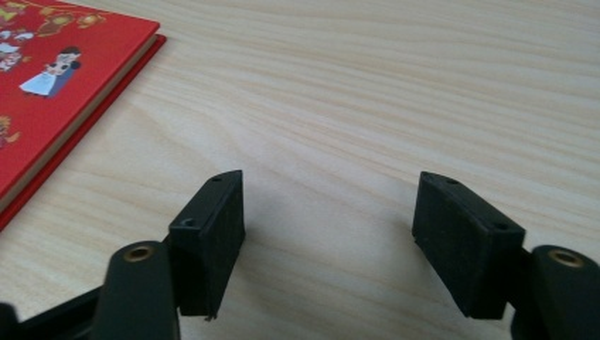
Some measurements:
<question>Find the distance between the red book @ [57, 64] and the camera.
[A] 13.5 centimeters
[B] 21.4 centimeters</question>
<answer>[A]</answer>
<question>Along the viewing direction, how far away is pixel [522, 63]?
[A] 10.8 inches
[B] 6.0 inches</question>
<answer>[B]</answer>
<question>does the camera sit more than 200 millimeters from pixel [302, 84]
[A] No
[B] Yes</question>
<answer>[A]</answer>
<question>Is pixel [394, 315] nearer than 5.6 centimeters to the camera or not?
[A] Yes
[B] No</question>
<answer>[B]</answer>
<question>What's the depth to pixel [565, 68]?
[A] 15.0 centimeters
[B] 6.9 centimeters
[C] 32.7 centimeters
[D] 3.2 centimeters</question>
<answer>[A]</answer>
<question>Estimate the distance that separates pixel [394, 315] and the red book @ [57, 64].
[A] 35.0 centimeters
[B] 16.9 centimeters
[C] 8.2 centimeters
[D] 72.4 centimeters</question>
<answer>[B]</answer>
